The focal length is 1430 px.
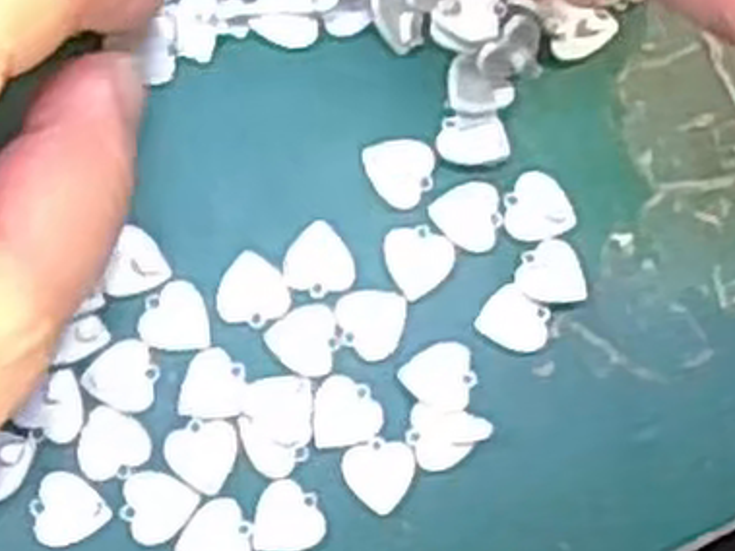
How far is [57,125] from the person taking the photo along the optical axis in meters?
0.214

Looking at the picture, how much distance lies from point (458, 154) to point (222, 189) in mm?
42

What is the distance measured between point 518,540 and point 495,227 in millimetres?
55

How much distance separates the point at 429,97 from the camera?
0.257m

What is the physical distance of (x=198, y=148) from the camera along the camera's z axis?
251 mm

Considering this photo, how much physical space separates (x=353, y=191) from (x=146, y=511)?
0.217 feet

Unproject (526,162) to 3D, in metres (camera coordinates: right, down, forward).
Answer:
(0.028, -0.020, 0.258)

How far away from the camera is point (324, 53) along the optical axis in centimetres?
25.6

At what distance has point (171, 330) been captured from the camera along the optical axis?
24.4 cm

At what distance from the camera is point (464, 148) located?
0.255 m

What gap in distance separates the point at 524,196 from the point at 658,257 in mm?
27

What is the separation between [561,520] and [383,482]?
0.106 feet

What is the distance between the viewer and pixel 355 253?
0.251 m

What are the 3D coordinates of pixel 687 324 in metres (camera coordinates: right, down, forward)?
(0.057, 0.009, 0.257)

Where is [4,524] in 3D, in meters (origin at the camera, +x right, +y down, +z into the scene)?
(-0.061, 0.042, 0.236)

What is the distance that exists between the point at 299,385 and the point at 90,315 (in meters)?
0.038

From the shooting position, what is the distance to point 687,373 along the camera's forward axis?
0.841ft

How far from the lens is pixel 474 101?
25.6cm
